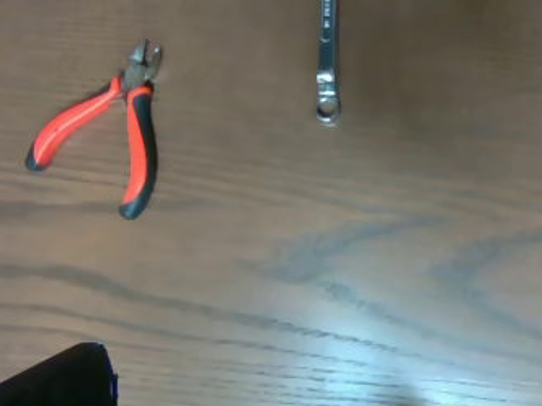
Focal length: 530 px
point [408, 379] depth estimate (centimetres): 31.4
point [56, 163] z distance from camera (centimetres): 37.0
sensor-to-point [467, 118] distance (centimetres): 30.5
